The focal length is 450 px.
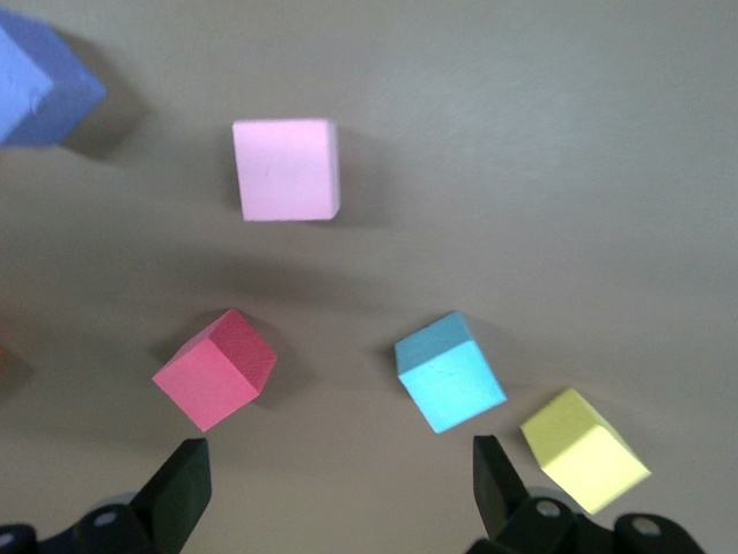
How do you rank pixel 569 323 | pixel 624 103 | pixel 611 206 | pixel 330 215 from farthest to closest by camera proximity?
1. pixel 569 323
2. pixel 611 206
3. pixel 624 103
4. pixel 330 215

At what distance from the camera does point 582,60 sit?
31.6 centimetres

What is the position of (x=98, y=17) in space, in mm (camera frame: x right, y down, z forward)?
(-191, -183, 316)

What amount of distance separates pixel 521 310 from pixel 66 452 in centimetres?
44.4

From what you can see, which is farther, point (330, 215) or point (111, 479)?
point (111, 479)

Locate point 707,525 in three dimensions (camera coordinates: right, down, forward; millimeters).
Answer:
(334, 245, 435)

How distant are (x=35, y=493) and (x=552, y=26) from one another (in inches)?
24.29

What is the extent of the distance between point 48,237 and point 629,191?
465 mm

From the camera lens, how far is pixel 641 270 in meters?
0.360

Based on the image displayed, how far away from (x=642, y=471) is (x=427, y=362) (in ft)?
0.649

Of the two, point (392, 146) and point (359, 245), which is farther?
point (359, 245)

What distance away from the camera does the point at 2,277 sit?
374 mm

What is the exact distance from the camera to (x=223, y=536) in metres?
0.453

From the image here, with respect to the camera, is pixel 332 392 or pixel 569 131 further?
pixel 332 392

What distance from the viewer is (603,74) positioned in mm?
318

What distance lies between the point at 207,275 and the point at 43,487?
0.290 m

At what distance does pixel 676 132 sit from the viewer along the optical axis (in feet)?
1.078

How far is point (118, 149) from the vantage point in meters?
0.342

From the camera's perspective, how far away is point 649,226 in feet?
1.146

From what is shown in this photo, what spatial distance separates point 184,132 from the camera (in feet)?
1.105

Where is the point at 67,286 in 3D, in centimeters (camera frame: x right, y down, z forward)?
(-25.4, 0.8, 37.5)

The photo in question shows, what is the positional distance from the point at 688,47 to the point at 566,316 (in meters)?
0.212

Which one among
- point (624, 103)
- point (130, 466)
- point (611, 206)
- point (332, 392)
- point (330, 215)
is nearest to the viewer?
point (330, 215)
